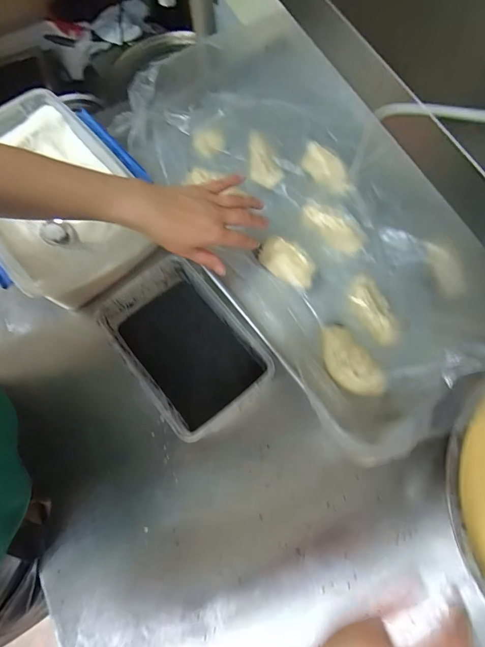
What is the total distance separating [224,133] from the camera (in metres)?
0.578

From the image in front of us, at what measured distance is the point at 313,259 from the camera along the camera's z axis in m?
0.522

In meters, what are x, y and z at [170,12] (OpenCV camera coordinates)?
(-0.256, -1.107, 1.317)

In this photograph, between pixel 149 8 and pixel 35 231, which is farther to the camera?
pixel 149 8

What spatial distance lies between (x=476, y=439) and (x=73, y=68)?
203.6 cm

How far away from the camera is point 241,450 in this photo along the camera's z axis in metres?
0.473

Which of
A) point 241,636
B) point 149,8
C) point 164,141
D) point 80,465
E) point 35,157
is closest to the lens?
point 35,157

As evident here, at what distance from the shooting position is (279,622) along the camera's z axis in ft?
1.348

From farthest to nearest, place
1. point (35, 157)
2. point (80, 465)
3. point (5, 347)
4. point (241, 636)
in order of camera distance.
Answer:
1. point (5, 347)
2. point (80, 465)
3. point (241, 636)
4. point (35, 157)

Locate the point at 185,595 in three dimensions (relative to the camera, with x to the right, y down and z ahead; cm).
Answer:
(-6.5, 31.2, 42.5)

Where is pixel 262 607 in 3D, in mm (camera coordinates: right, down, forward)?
(23, 321, 418)

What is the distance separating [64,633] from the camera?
0.415 m

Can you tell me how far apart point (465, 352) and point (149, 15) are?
65.57 inches

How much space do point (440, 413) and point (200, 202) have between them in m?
0.348

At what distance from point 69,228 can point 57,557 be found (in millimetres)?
441

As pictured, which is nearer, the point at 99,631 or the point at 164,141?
the point at 99,631

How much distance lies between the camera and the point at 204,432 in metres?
0.412

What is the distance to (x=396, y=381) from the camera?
0.450m

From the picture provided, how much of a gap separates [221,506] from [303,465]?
0.369 feet

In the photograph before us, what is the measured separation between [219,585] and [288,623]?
0.276ft

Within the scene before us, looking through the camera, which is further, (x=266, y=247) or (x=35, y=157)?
(x=266, y=247)

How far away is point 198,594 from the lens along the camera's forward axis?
42.4 cm

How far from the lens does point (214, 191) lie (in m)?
0.439
